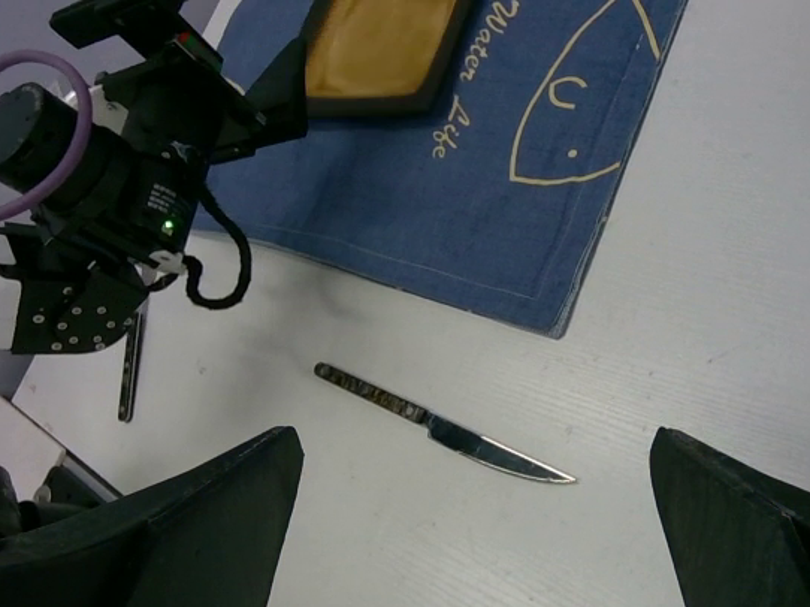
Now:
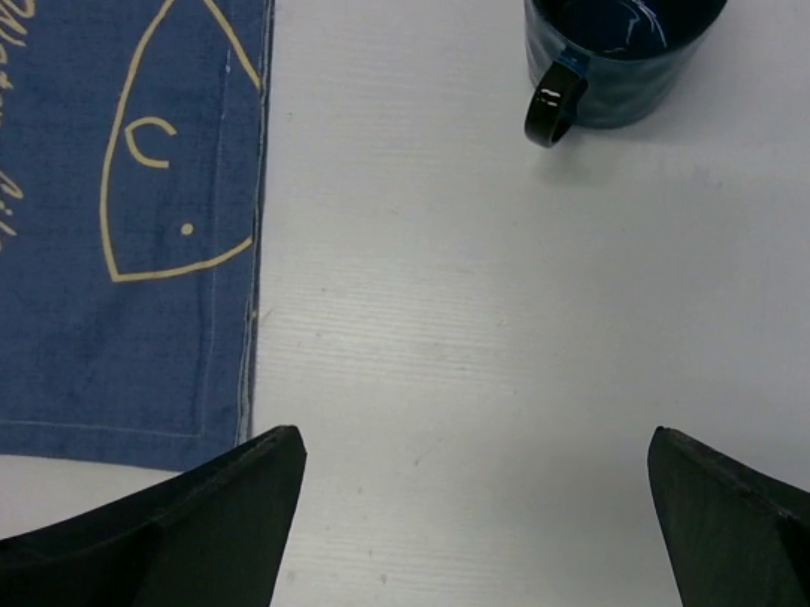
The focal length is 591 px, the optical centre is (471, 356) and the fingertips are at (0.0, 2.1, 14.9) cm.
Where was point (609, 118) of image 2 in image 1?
out of view
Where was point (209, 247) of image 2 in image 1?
[585, 167]
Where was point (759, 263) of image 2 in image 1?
out of view
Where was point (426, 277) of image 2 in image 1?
[761, 210]
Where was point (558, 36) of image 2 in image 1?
out of view
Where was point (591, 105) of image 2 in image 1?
out of view
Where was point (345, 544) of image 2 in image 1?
[624, 416]
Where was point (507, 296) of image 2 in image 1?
out of view
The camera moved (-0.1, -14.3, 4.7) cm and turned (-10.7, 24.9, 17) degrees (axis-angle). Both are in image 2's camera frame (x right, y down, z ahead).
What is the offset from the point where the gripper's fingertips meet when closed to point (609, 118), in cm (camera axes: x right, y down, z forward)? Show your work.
In image 1: out of view, so can't triangulate
Estimated depth ≈ 30.3 cm
Right of the camera ≈ 7.2 cm
Down from the camera ≈ -12.3 cm
Offset = (right, down, depth) - fingertips = (7.2, -12.3, 30.3) - (0.0, 2.1, 14.9) = (7.2, -14.4, 15.4) cm
Between the fingers? no
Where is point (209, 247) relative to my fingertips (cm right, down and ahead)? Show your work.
In image 1: (585, 167)
Lens distortion: small
Without the rotation = (585, 167) rotated by (10.7, -24.9, -17) degrees = (238, 39)
Parallax in y = 39 - 247 = -208 px
Pixels from centre = 39 - 356 = -317 px
Depth = (focal length · move down - pixels from centre · move ahead) / parallax = (591 · (-14.3) - (-317) · 4.7) / (-208) = (-8451.3 - (-1489.9)) / (-208) = -6961.4 / (-208) = 33.5 cm
Right of the camera ≈ -15.0 cm
Down from the camera ≈ -6.2 cm
Offset = (right, down, depth) - fingertips = (-15.0, -6.2, 33.5) - (0.0, 2.1, 14.9) = (-15.0, -8.3, 18.6) cm
Between the fingers? no
